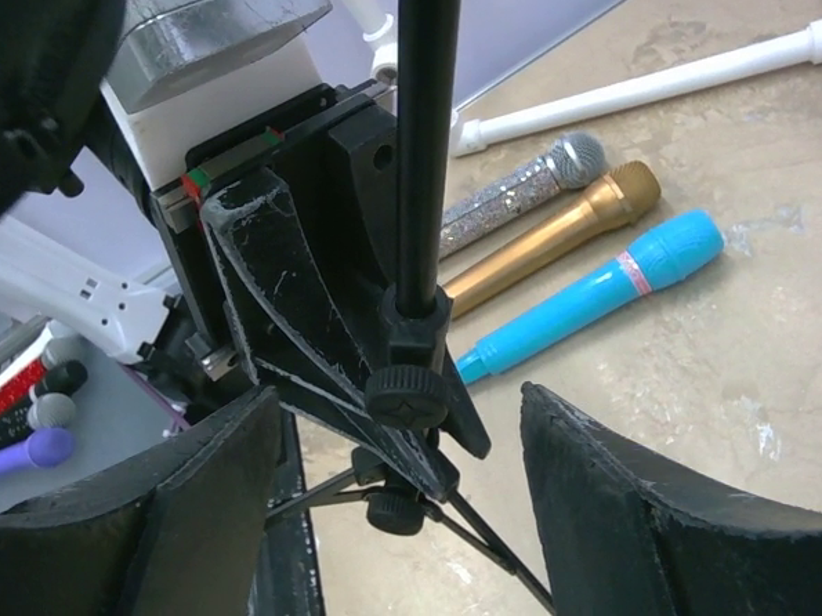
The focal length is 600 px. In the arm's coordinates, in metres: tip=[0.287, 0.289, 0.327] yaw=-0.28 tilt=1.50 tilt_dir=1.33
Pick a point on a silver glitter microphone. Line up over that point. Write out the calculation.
Silver glitter microphone: at (518, 188)
Spot straight below the gripper: (397, 398)
Error right in the picture ≈ -0.024 m (as if seen from straight overhead; perspective puts the point's pixel right of the landing spot)
Error up in the picture ≈ 0.347 m
Picture right, in the arm's axes = (cos(yaw), sin(yaw)) = (cos(-0.28), sin(-0.28)) = (0.961, -0.276)
Picture up, in the arm's axes = (-sin(yaw), cos(yaw)) = (0.276, 0.961)
Move = error right × picture right + error up × picture up = -0.024 × (0.961, -0.276) + 0.347 × (0.276, 0.961) = (0.073, 0.340) m
Target = tip + move = (0.287, 0.289) + (0.073, 0.340) = (0.360, 0.629) m
Length of the move = √(0.073² + 0.340²) = 0.348 m
Lined up before moving (within 0.02 m)? 0.348 ≥ 0.02, so no
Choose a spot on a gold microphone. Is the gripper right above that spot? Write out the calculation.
Gold microphone: at (556, 236)
Spot straight below the gripper: (397, 398)
Error right in the picture ≈ -0.001 m
Error up in the picture ≈ 0.283 m
Picture right, in the arm's axes = (cos(yaw), sin(yaw)) = (cos(-0.28), sin(-0.28)) = (0.961, -0.276)
Picture up, in the arm's axes = (-sin(yaw), cos(yaw)) = (0.276, 0.961)
Move = error right × picture right + error up × picture up = -0.001 × (0.961, -0.276) + 0.283 × (0.276, 0.961) = (0.077, 0.272) m
Target = tip + move = (0.287, 0.289) + (0.077, 0.272) = (0.364, 0.561) m
Length of the move = √(0.077² + 0.272²) = 0.283 m
Lined up (within 0.02 m)? 0.283 ≥ 0.02, so no
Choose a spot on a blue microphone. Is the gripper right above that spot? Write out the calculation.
Blue microphone: at (597, 292)
Spot straight below the gripper: (397, 398)
Error right in the picture ≈ 0.021 m
Error up in the picture ≈ 0.214 m
Picture right, in the arm's axes = (cos(yaw), sin(yaw)) = (cos(-0.28), sin(-0.28)) = (0.961, -0.276)
Picture up, in the arm's axes = (-sin(yaw), cos(yaw)) = (0.276, 0.961)
Move = error right × picture right + error up × picture up = 0.021 × (0.961, -0.276) + 0.214 × (0.276, 0.961) = (0.079, 0.200) m
Target = tip + move = (0.287, 0.289) + (0.079, 0.200) = (0.366, 0.489) m
Length of the move = √(0.079² + 0.200²) = 0.215 m
Lined up (within 0.02 m)? 0.215 ≥ 0.02, so no
